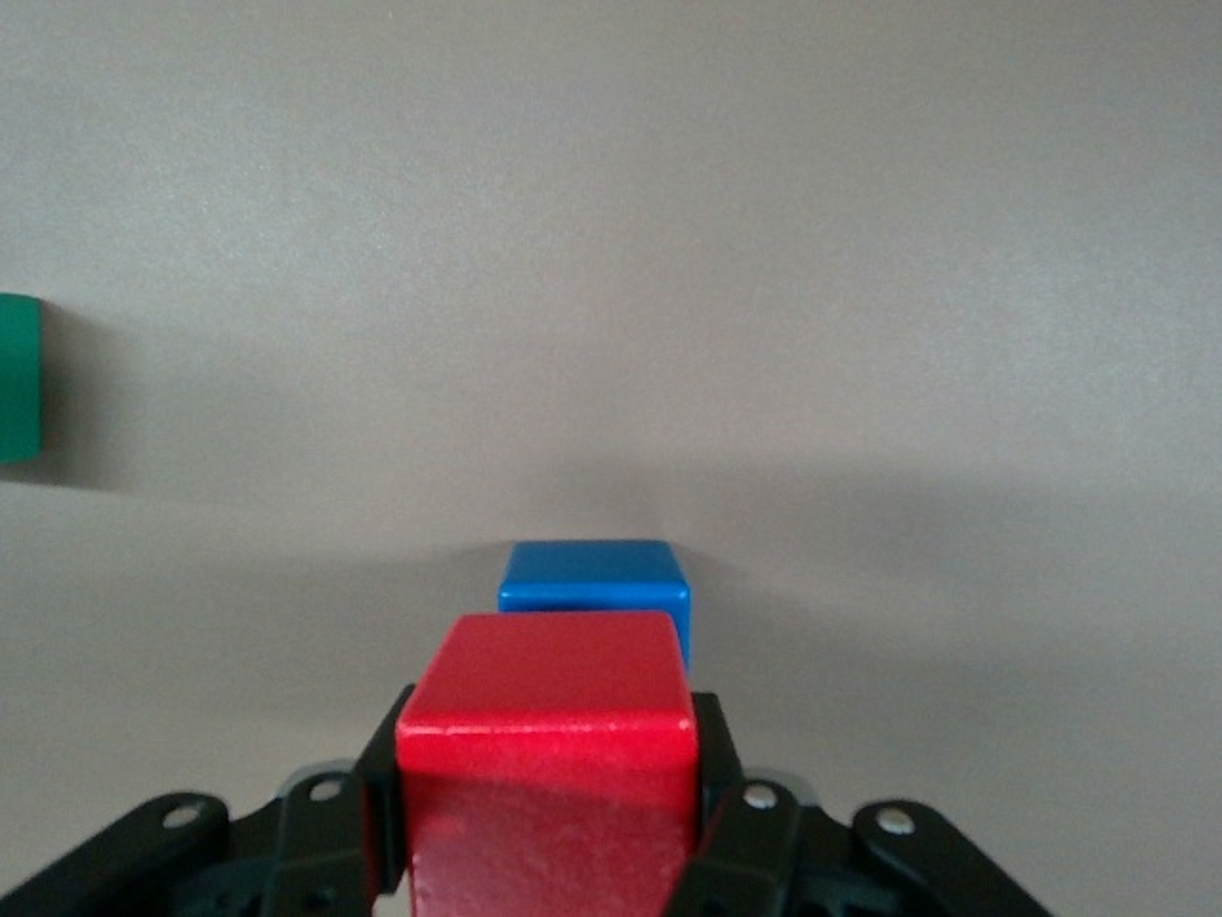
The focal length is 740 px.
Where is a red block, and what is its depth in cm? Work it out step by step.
Location: (548, 725)
Endpoints: (400, 764), (695, 764)
Size in pixels = 695 − 400 = 295 px
True size ≈ 4.9 cm
Depth = focal length × true size / size in pixels = 740 × 4.9 / 295 = 12.3 cm
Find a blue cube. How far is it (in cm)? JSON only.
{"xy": [548, 574], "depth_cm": 20.0}
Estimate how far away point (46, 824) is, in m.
0.245
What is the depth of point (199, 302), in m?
0.224
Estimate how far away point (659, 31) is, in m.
0.217
